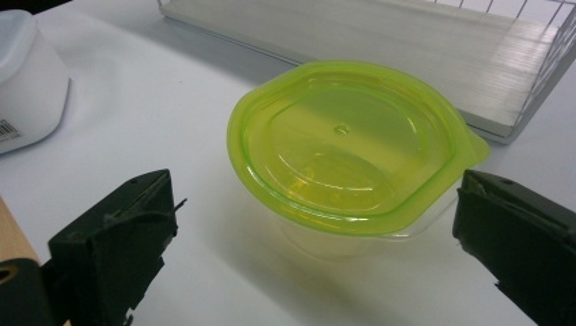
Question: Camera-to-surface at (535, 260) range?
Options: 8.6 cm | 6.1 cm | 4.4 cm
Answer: 6.1 cm

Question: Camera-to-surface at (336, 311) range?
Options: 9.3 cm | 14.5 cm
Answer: 14.5 cm

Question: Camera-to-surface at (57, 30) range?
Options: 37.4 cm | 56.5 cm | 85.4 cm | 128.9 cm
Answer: 37.4 cm

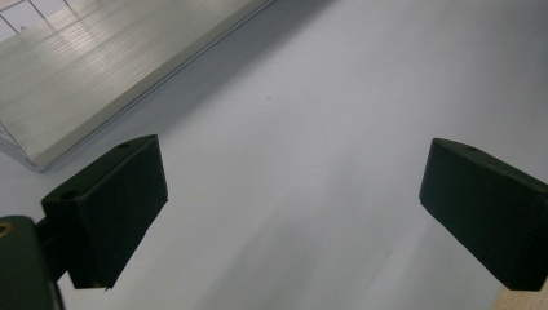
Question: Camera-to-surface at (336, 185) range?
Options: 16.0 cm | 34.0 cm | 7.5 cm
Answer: 16.0 cm

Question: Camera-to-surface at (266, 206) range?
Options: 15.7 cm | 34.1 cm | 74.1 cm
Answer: 15.7 cm

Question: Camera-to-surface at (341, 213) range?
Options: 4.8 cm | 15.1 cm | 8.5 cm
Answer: 15.1 cm

